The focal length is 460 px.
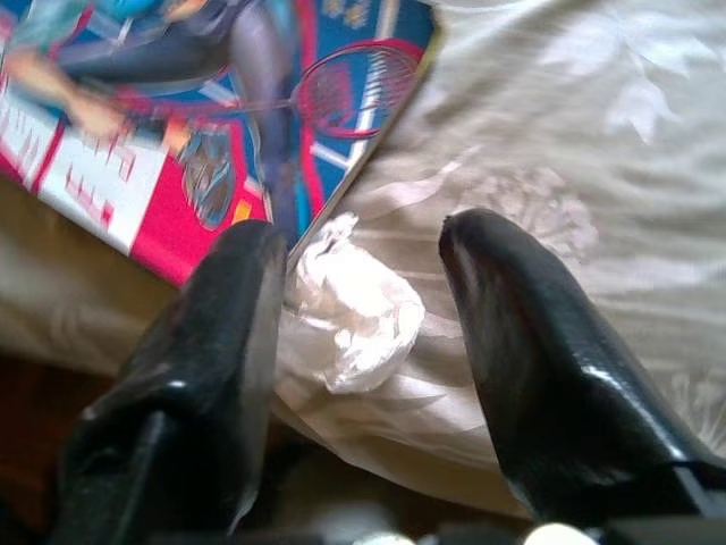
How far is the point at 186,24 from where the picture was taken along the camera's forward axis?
0.182 meters

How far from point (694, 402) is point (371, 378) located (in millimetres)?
126

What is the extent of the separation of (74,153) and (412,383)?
0.519 feet

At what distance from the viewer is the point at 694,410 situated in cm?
17.5

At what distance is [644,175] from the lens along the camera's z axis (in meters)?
0.186

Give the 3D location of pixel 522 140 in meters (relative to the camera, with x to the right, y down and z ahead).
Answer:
(0.068, -0.053, 0.189)

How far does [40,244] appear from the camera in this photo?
18.0cm

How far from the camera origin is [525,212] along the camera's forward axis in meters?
0.183

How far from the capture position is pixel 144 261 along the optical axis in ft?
0.547

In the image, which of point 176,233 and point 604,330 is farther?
point 176,233

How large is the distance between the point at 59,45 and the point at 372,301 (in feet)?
0.523

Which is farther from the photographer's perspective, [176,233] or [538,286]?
[176,233]

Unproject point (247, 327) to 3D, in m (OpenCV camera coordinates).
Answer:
(-0.015, 0.008, 0.062)

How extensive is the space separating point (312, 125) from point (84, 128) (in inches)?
3.41

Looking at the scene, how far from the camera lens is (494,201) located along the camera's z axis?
0.184 m

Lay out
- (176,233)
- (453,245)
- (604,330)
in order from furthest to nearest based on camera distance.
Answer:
1. (176,233)
2. (453,245)
3. (604,330)

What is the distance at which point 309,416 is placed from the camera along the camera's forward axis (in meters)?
0.198

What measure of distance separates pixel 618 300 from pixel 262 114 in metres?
0.156

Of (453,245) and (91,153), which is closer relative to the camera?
(453,245)

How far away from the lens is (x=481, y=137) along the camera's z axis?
189mm

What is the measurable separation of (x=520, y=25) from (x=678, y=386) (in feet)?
0.538

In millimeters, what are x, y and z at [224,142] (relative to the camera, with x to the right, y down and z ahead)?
(-52, -48, 174)

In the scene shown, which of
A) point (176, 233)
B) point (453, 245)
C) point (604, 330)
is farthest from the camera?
point (176, 233)
